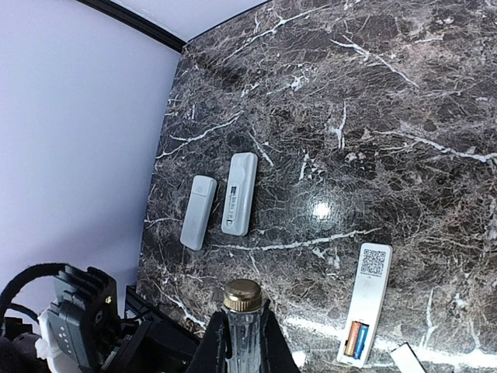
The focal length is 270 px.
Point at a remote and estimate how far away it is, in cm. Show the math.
Location: (204, 186)
Endpoints: (189, 248), (206, 176)
Size in pixels = sqrt((206 - 189)^2 + (248 - 176)^2) = 74 px
Actual size: about 13.4 cm
Distance from the camera = focal length * actual size / size in pixels = 270 * 13.4 / 74 = 48.9 cm
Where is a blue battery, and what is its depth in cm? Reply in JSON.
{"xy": [361, 339], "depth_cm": 24.7}
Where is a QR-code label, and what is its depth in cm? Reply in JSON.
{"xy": [373, 259], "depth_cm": 26.0}
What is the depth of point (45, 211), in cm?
48.4
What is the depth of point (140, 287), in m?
0.600
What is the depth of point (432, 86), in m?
0.258
